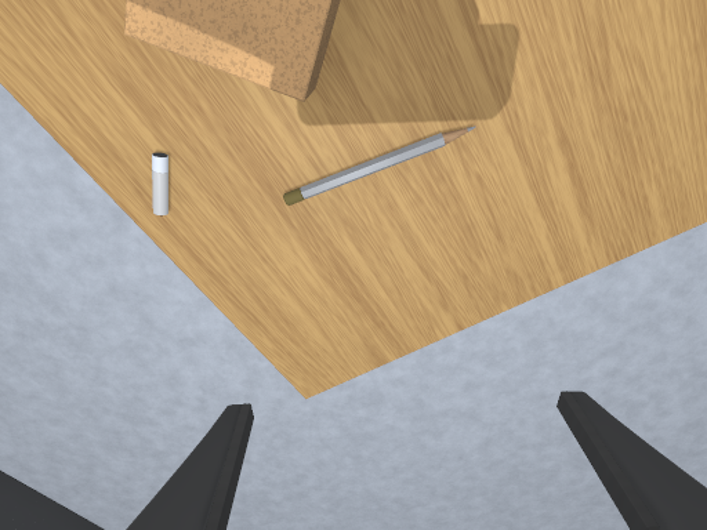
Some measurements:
Relative to the camera, is the point at [198, 344] nearer than the pencil located at [373, 166]?
[A] Yes [B] No
B
In terms of depth, which comes first from the camera: the point at [689, 251] or the battery located at [160, 182]?
[A] the point at [689, 251] [B] the battery located at [160, 182]
B
Need depth of the point at [39, 435] from the camera.
[A] 58.6 inches [B] 95.6 inches
A
Say whether the point at [149, 221] sits closer to the lens than the point at [420, 86] does.
[A] Yes [B] No
B
Estimate the distance between the camera and the point at [706, 225].
[A] 19.2 inches [B] 8.9 inches [C] 41.5 inches [D] 89.5 inches
C
